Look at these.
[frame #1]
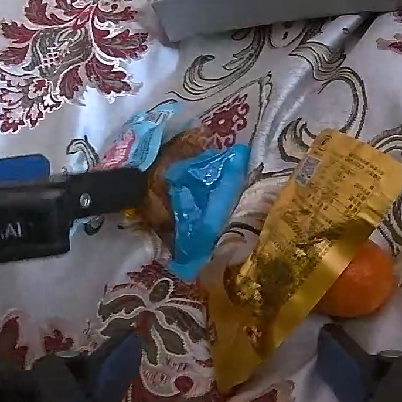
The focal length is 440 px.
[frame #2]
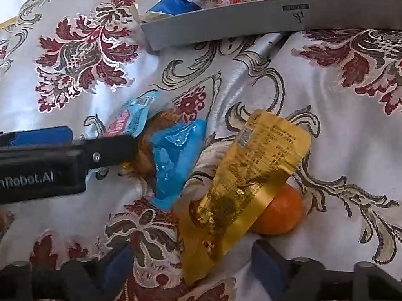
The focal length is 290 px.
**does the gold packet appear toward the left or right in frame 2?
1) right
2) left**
1)

